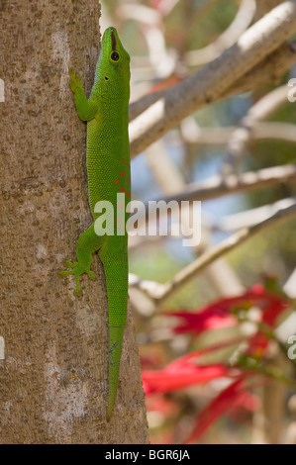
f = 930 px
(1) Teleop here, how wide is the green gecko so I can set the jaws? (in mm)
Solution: 23 mm
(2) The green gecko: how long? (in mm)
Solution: 230 mm
